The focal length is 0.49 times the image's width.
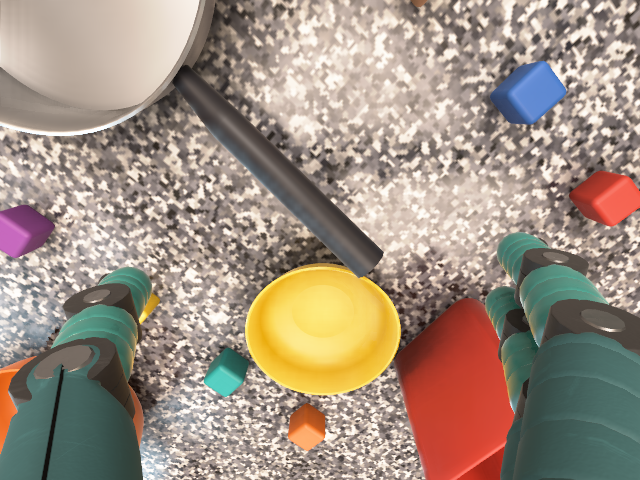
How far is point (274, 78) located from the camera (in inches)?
8.73

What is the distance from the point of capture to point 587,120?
229 mm

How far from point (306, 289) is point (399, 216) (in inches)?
3.83

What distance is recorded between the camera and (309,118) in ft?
0.76

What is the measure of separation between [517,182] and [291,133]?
0.17 metres

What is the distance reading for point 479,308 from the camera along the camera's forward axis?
261mm

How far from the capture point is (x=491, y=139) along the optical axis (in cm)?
23.4

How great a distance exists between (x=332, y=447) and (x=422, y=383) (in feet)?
0.54

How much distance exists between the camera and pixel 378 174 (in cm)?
24.5

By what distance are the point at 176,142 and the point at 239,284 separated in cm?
12.3

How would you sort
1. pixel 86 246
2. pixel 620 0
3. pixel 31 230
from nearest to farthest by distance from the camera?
pixel 620 0 < pixel 31 230 < pixel 86 246

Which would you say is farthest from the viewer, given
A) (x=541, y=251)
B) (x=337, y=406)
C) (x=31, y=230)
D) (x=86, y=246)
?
(x=337, y=406)

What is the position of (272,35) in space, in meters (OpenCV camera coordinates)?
(-0.031, -0.134, 0.212)

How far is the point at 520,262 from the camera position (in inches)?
4.09

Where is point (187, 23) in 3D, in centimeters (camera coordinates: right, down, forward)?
(-8.4, -13.8, 20.6)

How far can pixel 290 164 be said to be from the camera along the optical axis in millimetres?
181

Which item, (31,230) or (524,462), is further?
(31,230)

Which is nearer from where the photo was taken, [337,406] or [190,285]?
[190,285]

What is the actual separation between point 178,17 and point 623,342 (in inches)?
10.26

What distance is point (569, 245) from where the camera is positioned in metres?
0.26

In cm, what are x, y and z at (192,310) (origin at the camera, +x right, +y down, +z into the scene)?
(-11.4, 6.3, 29.1)

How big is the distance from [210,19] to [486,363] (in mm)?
282

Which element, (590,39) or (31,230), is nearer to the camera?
(590,39)
